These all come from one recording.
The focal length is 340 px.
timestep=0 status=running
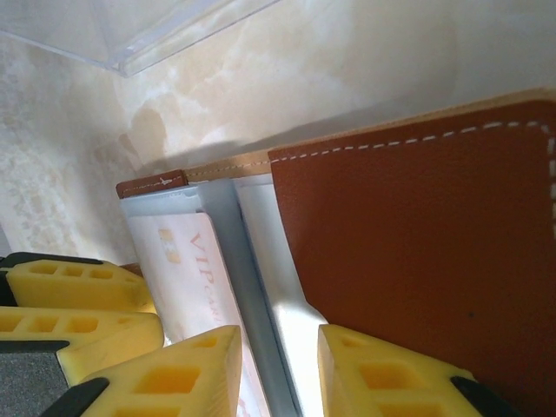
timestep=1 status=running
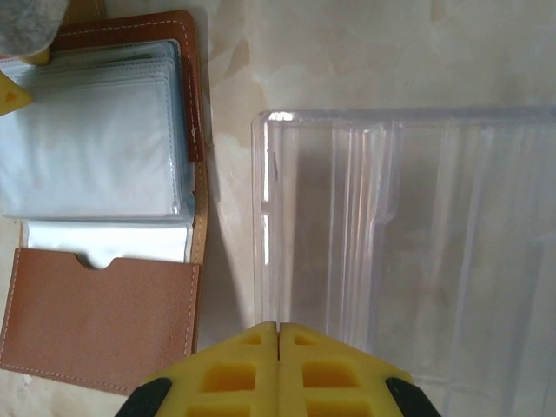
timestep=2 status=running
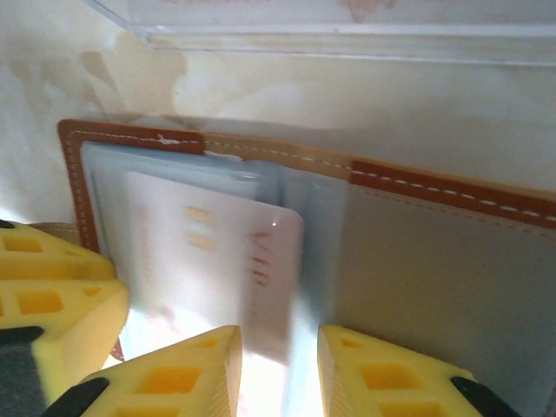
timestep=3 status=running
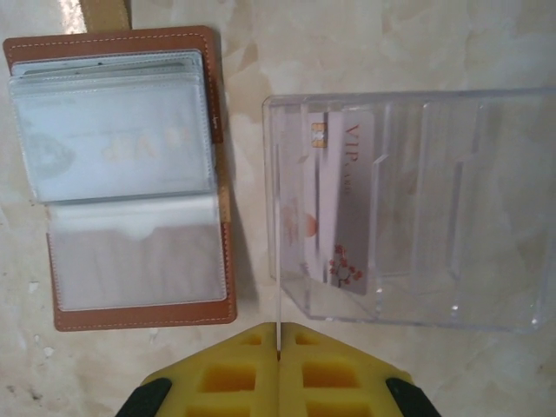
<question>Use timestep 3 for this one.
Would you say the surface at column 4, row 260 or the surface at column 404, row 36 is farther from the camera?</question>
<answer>the surface at column 4, row 260</answer>
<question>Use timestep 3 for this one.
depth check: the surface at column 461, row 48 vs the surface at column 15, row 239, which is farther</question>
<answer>the surface at column 15, row 239</answer>
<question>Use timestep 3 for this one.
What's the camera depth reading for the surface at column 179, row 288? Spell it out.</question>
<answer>seven inches</answer>
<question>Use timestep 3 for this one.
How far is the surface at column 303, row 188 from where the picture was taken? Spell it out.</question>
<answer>seven inches</answer>
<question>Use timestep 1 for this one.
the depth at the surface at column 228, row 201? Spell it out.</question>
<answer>six inches</answer>
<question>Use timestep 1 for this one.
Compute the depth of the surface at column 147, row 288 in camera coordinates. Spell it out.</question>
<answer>six inches</answer>
